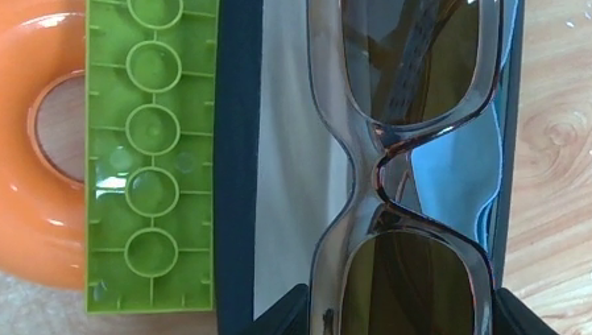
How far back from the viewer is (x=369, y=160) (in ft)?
0.42

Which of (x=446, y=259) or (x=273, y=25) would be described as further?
(x=273, y=25)

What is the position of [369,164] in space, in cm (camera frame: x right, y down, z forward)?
(1.7, -0.1, 12.9)

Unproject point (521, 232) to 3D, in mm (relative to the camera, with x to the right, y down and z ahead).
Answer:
(95, 27, 229)

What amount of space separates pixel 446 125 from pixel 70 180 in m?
0.11

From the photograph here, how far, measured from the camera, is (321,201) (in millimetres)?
143

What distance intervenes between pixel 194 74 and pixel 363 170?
5.8 cm

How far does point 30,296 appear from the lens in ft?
0.59

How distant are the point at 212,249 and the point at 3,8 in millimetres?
83

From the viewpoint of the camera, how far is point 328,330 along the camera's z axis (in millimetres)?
129

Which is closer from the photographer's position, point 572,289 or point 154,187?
point 154,187

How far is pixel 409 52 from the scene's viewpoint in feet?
0.42

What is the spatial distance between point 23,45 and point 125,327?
8.6cm

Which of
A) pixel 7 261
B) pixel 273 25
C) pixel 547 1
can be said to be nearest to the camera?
pixel 273 25

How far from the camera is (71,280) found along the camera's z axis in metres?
0.18

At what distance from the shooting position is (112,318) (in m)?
0.19

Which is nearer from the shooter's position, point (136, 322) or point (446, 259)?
point (446, 259)

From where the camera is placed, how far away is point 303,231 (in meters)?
0.15

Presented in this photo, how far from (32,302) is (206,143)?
7.2 cm

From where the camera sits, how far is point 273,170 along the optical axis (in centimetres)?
14.7

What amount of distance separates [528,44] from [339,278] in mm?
151

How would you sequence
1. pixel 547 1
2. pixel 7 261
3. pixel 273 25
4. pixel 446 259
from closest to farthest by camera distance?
pixel 446 259 < pixel 273 25 < pixel 7 261 < pixel 547 1

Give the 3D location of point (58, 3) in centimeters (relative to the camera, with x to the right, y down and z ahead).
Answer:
(-6.2, -4.3, 17.1)
